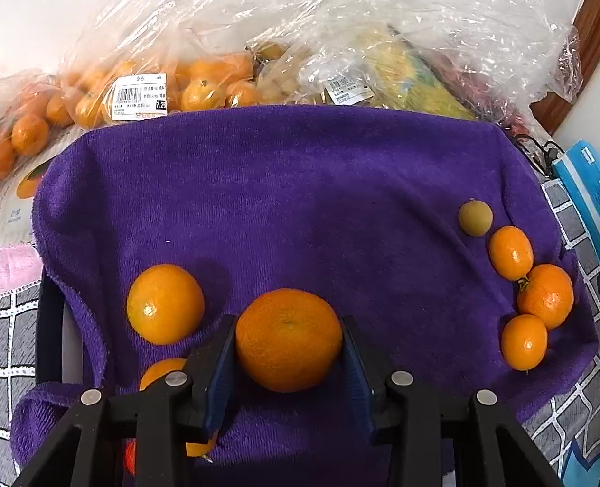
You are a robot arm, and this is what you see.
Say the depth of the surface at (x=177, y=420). roughly 61 mm
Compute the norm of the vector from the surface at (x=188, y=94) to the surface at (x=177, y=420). roughly 195 mm
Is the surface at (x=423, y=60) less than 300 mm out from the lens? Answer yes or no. yes
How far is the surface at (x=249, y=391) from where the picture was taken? roughly 117 mm
